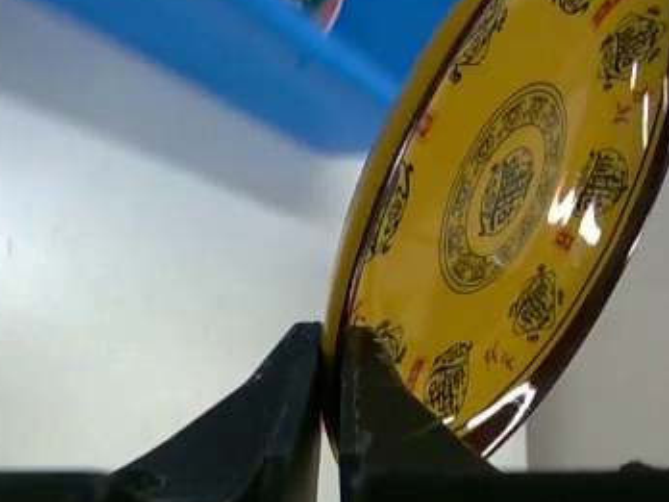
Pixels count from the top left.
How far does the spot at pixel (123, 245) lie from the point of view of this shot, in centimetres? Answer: about 38.9 centimetres
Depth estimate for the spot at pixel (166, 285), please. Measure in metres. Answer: about 0.409 metres
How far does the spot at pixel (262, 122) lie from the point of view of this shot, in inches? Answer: about 19.1 inches
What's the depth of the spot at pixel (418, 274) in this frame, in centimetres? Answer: about 17.1 centimetres
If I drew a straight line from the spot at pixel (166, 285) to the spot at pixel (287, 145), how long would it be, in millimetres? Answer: about 144 millimetres
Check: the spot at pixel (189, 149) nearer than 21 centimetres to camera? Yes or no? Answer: no
